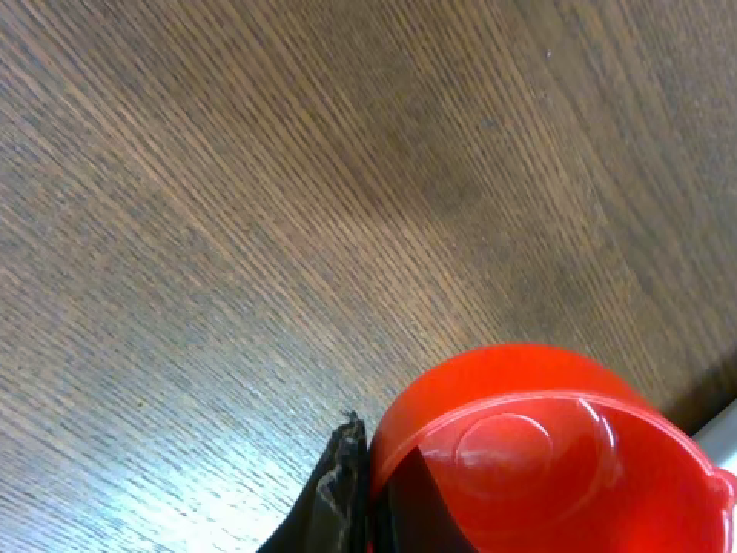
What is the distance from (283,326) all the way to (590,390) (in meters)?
0.087

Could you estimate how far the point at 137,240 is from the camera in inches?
4.95

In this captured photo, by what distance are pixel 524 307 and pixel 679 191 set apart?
0.236ft

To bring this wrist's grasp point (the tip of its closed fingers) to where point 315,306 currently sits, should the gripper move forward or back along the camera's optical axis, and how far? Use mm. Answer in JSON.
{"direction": "forward", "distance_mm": 50}

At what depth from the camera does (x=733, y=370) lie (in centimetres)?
21.4

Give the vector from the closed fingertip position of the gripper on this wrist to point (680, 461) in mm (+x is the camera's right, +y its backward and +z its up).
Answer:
(60, 0, -2)

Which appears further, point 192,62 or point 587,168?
point 587,168

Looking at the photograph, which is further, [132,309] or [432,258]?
[432,258]

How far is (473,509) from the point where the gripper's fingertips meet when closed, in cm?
3.1

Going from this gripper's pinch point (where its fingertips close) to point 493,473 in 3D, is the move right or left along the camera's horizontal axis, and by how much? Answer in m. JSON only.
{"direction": "right", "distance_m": 0.026}

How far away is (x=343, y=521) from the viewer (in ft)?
0.198

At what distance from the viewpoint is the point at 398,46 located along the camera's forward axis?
0.429 ft

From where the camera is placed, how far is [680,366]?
0.202m

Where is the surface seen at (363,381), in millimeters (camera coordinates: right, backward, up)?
(-2, -158, -33)

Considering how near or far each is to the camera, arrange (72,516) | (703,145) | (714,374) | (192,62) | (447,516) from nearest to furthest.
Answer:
(447,516) < (192,62) < (72,516) < (703,145) < (714,374)

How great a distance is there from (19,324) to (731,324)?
253mm

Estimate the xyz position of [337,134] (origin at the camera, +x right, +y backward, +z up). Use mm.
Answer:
(-8, -133, 38)

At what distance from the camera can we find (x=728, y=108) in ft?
0.560

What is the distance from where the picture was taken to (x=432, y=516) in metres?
0.062

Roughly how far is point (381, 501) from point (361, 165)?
92 mm

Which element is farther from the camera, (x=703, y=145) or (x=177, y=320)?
(x=703, y=145)

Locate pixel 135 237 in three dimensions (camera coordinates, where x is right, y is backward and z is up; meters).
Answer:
(-0.058, -0.126, 0.010)

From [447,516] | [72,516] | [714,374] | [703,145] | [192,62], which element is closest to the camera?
[447,516]

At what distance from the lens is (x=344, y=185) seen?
5.41 inches

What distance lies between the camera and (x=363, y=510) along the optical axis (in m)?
0.067

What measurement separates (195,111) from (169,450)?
0.095 metres

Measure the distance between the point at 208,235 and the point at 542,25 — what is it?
0.364 feet
